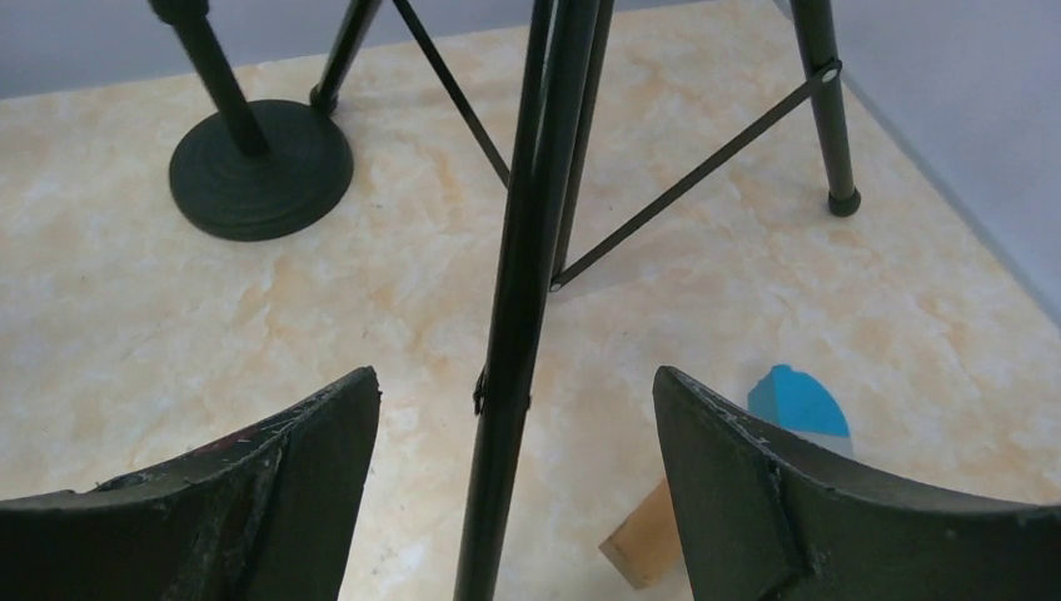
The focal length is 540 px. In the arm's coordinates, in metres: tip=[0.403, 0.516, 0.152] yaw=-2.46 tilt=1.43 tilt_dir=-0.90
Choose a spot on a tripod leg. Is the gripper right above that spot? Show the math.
Tripod leg: at (841, 175)
Spot straight below the gripper: (516, 378)
Gap right in the picture ~ 0.186 m
Gap up in the picture ~ 0.162 m
Picture right, in the arm's axes = (cos(yaw), sin(yaw)) = (cos(-2.46), sin(-2.46)) = (-0.777, -0.630)
Picture up, in the arm's axes = (-sin(yaw), cos(yaw)) = (0.630, -0.777)
Move = gap right * picture right + gap up * picture up = 0.186 * (-0.777, -0.630) + 0.162 * (0.630, -0.777) = (-0.042, -0.243) m
Goal = tip + move = (0.403, 0.516) + (-0.042, -0.243) = (0.361, 0.273) m
Length of the move = sqrt((-0.042)**2 + (-0.243)**2) = 0.247 m
Lined up (within 0.02 m)? 0.247 >= 0.02, so no
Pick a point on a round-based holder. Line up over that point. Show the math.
Round-based holder: at (248, 199)
Spot straight below the gripper: (516, 378)
Gap right in the picture ~ -0.154 m
Gap up in the picture ~ 0.159 m
Picture right, in the arm's axes = (cos(yaw), sin(yaw)) = (cos(-2.46), sin(-2.46)) = (-0.777, -0.630)
Picture up, in the arm's axes = (-sin(yaw), cos(yaw)) = (0.630, -0.777)
Move = gap right * picture right + gap up * picture up = -0.154 * (-0.777, -0.630) + 0.159 * (0.630, -0.777) = (0.220, -0.027) m
Goal = tip + move = (0.403, 0.516) + (0.220, -0.027) = (0.623, 0.489) m
Length of the move = sqrt(0.220**2 + (-0.027)**2) = 0.222 m
Lined up before moving (within 0.02 m)? 0.222 >= 0.02, so no
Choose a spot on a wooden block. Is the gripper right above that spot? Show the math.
Wooden block: at (642, 545)
Spot straight below the gripper: (516, 378)
Gap right in the picture ~ 0.059 m
Gap up in the picture ~ -0.027 m
Picture right, in the arm's axes = (cos(yaw), sin(yaw)) = (cos(-2.46), sin(-2.46)) = (-0.777, -0.630)
Picture up, in the arm's axes = (-sin(yaw), cos(yaw)) = (0.630, -0.777)
Move = gap right * picture right + gap up * picture up = 0.059 * (-0.777, -0.630) + (-0.027) * (0.630, -0.777) = (-0.063, -0.016) m
Goal = tip + move = (0.403, 0.516) + (-0.063, -0.016) = (0.340, 0.500) m
Length of the move = sqrt((-0.063)**2 + (-0.016)**2) = 0.065 m
Lined up (within 0.02 m)? 0.065 >= 0.02, so no
